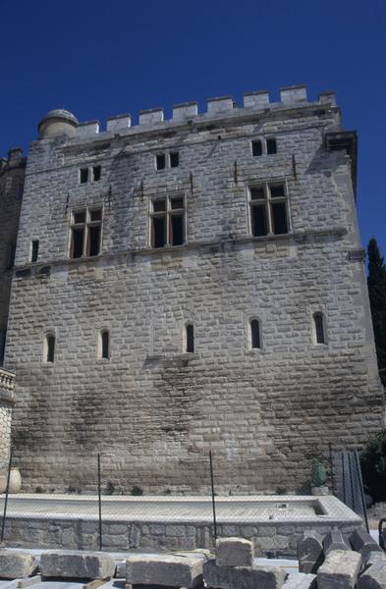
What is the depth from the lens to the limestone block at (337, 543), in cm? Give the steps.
Edge pixels: (323, 550), (349, 545)
Real span across the view ≈ 29.9 cm
Span in pixels = sqrt((349 - 323)^2 + (550 - 545)^2) = 26 px
Focal length ≈ 510 px
Depth = focal length * real span / span in pixels = 510 * 29.9 / 26 = 586.5 cm
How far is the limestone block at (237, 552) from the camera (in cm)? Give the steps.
Edge pixels: (215, 552), (254, 552)
Real span across the view ≈ 40.4 cm
Span in pixels = 254 - 215 = 39 px
Depth = focal length * real span / span in pixels = 510 * 40.4 / 39 = 528.3 cm
